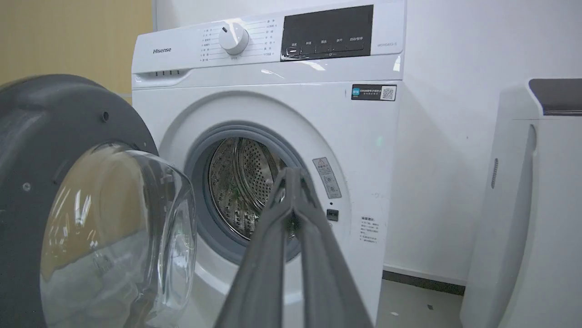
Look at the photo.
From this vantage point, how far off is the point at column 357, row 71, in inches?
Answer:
The camera is 14.4 in from the point at column 357, row 71.
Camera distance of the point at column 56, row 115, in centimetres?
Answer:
Approximately 21.2 cm.
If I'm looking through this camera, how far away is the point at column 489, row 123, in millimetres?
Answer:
Its depth is about 723 mm.
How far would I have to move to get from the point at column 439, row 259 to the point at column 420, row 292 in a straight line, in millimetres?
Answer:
I'd say 151 mm.
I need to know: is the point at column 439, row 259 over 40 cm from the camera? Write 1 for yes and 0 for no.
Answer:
1
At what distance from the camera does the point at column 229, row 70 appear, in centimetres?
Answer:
Depth: 45.2 cm.
